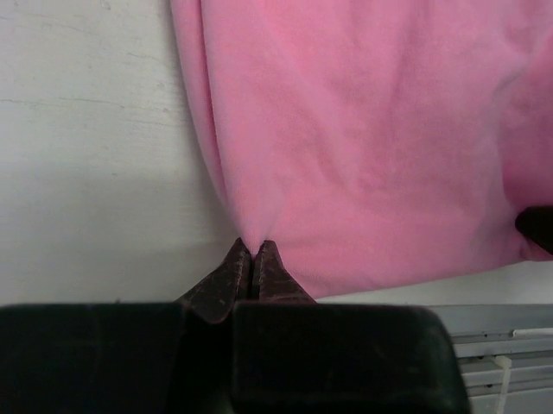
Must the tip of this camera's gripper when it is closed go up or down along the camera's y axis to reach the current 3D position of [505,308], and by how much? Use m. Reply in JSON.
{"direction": "down", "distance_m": 0.050}

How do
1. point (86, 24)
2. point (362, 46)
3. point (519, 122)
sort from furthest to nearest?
1. point (519, 122)
2. point (362, 46)
3. point (86, 24)

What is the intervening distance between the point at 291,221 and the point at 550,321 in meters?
0.225

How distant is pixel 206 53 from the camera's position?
5.47 inches

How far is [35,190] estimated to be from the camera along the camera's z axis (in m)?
0.142

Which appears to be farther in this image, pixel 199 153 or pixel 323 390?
pixel 199 153

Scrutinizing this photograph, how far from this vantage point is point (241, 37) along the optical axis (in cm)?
14.2

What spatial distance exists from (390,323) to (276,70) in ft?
0.451

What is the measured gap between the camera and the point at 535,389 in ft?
0.805

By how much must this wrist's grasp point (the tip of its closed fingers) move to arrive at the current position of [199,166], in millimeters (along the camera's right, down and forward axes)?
(-27, -37, 8)

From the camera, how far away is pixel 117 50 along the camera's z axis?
14.2 centimetres

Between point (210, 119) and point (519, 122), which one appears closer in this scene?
point (210, 119)

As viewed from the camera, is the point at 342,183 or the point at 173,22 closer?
the point at 173,22

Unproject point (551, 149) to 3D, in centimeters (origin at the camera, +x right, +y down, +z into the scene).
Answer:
(15.1, -3.3, 18.0)

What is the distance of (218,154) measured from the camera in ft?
0.478

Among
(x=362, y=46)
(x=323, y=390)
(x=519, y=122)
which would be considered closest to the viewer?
(x=323, y=390)

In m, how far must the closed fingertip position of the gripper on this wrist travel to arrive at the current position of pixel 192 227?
0.035

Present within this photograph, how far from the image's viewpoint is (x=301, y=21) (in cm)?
15.2

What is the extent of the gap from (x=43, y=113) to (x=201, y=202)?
7.5 centimetres

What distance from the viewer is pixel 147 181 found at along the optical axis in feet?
0.502

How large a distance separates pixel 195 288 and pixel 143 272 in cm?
7.8

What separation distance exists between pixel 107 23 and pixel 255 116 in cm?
7.2

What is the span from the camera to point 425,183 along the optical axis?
6.84 inches

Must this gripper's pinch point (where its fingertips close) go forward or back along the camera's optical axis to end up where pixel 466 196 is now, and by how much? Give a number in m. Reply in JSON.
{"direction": "forward", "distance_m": 0.028}

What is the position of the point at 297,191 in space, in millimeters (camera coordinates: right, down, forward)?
(13, -9, 162)

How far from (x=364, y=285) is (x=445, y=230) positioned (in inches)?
2.09

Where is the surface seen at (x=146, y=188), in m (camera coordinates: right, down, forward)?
(-0.056, -0.010, 0.153)
